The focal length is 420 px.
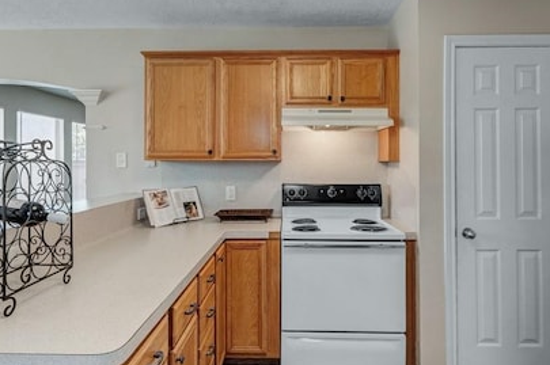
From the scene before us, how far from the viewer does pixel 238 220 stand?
10.2 feet

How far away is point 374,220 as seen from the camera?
3.10 meters

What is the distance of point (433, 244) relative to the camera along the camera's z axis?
99.6 inches

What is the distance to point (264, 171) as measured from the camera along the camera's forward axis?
3.36m

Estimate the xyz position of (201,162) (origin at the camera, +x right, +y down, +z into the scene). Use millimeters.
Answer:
(-585, -166, 3317)

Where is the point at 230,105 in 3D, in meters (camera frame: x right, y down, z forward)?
(-0.33, -0.57, 3.03)

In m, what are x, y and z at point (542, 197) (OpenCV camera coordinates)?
(1.56, 0.08, 2.48)

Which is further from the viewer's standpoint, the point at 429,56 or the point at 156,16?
the point at 156,16

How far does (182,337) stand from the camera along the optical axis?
167 cm

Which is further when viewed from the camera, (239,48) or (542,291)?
(239,48)

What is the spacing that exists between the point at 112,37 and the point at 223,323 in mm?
2396

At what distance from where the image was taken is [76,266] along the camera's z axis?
180 cm

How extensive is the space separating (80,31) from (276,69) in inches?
66.0

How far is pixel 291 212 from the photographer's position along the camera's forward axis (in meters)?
3.25

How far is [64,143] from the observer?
6.37 m

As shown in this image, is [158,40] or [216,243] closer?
[216,243]

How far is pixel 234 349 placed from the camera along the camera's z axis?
8.92ft

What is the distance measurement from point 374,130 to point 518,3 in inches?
50.2

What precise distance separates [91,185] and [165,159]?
0.79 meters

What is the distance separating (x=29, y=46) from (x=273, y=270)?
105 inches

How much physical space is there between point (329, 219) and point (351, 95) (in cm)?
94
